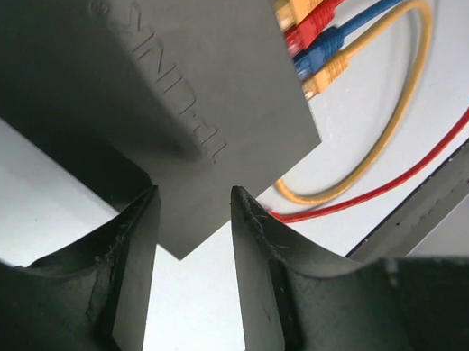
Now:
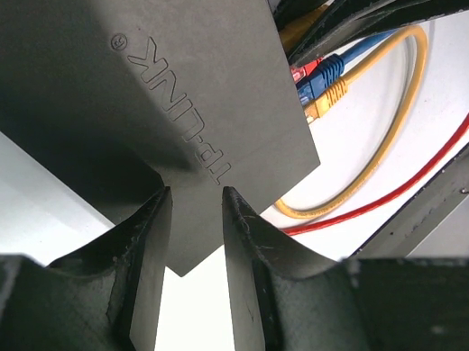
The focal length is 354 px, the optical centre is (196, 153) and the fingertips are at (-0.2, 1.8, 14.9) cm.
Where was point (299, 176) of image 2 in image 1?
[300, 155]
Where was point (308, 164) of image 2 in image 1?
[309, 142]
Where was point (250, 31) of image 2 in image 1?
out of view
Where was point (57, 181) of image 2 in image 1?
[61, 168]
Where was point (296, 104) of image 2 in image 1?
[293, 75]
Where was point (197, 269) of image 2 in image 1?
[197, 253]
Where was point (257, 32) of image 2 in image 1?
out of view
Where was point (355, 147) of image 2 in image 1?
[358, 130]
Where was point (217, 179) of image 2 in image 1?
[212, 157]
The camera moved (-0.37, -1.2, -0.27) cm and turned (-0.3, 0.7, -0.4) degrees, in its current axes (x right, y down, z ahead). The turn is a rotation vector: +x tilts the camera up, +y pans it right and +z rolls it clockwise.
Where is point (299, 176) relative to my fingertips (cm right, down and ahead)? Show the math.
In image 1: (300, 155)
Lens distortion: small
Corrected for the turn = (300, 155) rotated by (0.3, -0.7, 0.4) degrees = (295, 154)
Disparity in y = 154 − 176 = -22 px
Pixels from centre = 154 − 153 = 1 px
Depth = (focal length × move down − pixels from centre × move ahead) / disparity = (354 × (-1.2) − 1 × (-0.27)) / (-22) = (-424.8 − (-0.27)) / (-22) = -424.53 / (-22) = 19.3 cm
Right of the camera = (x − centre x) × depth / focal length = (299 − 196) × 19.3 / 354 = 5.6 cm
Down from the camera = (y − centre y) × depth / focal length = (176 − 153) × 19.3 / 354 = 1.3 cm
From the fingertips = (right, down, depth) − fingertips = (5.6, 1.3, 19.3) − (-0.2, 1.8, 14.9) = (5.8, -0.5, 4.4) cm
If I closed now, would that point be between the fingertips? no
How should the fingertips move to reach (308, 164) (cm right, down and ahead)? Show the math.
In image 1: (309, 142)
Lens distortion: small
Corrected for the turn = (309, 142) rotated by (0.3, -0.7, 0.4) degrees = (304, 141)
Disparity in y = 141 − 164 = -23 px
Pixels from centre = 141 − 153 = -12 px
Depth = (focal length × move down − pixels from centre × move ahead) / disparity = (354 × (-1.2) − (-12) × (-0.27)) / (-23) = (-424.8 − 3.24) / (-23) = -428.04 / (-23) = 18.6 cm
Right of the camera = (x − centre x) × depth / focal length = (308 − 196) × 18.6 / 354 = 5.9 cm
Down from the camera = (y − centre y) × depth / focal length = (164 − 153) × 18.6 / 354 = 0.6 cm
From the fingertips = (right, down, depth) − fingertips = (5.9, 0.6, 18.6) − (-0.2, 1.8, 14.9) = (6.1, -1.2, 3.7) cm
If I closed now, would that point be between the fingertips? no
